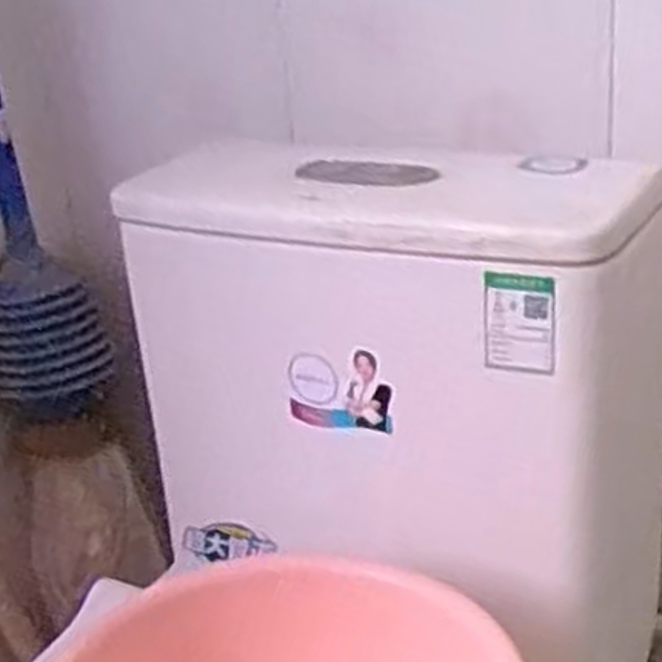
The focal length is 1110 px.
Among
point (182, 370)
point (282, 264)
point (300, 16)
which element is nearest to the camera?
point (282, 264)

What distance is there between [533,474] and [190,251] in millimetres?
307

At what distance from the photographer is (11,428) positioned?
45.82 inches

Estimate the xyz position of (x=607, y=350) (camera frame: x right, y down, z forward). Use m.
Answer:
(0.177, 0.013, 0.716)

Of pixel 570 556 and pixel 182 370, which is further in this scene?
pixel 182 370

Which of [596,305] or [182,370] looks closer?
[596,305]

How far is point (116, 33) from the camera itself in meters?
1.14

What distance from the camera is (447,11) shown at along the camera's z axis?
0.97 m

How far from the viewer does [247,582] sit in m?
0.73

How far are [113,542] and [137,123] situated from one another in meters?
0.47

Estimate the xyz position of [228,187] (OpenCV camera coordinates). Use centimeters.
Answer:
(-8.5, -11.8, 91.7)

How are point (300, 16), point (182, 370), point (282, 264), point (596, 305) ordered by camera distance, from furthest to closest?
point (300, 16)
point (182, 370)
point (282, 264)
point (596, 305)

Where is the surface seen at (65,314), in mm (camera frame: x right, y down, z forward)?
(-278, -17, 1153)

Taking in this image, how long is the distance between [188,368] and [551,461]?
1.046 ft

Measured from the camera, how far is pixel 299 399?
0.81 m

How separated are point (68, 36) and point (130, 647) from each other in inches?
28.31

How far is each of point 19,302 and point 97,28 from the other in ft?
0.96

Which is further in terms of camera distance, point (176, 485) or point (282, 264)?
point (176, 485)

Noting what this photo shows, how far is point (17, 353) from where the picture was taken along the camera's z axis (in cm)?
112.3

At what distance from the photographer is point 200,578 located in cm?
71.2

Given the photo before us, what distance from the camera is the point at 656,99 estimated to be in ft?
2.95

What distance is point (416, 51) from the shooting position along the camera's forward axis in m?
1.00

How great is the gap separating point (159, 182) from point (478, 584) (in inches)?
15.84
